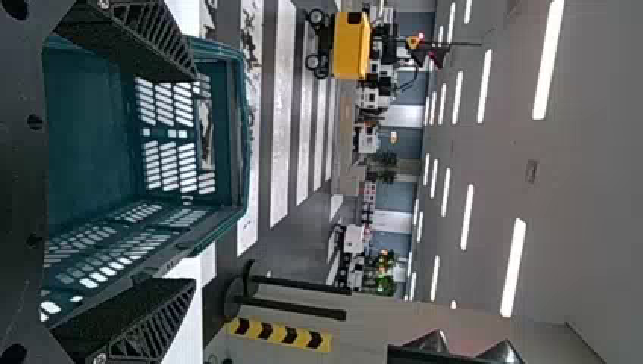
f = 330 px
For the crate located at x=91, y=144 versus the spot at pixel x=642, y=223, closer to the camera is the crate located at x=91, y=144.
Looking at the spot at pixel x=255, y=158 and the spot at pixel x=445, y=153, the camera sits closer to the spot at pixel x=255, y=158.
Taking depth into account, the spot at pixel x=255, y=158 and the crate located at x=91, y=144 are 239 centimetres apart.
The estimated depth of the spot at pixel x=516, y=235 from the camera is 384 centimetres.
From where the picture was taken, the spot at pixel x=282, y=169 is about 348 centimetres away.
The estimated distance from the spot at pixel x=445, y=153 to the spot at pixel x=642, y=223 is 714 centimetres.
Comparing the spot at pixel x=269, y=311 with the spot at pixel x=461, y=196, the object at greater depth is the spot at pixel x=461, y=196.
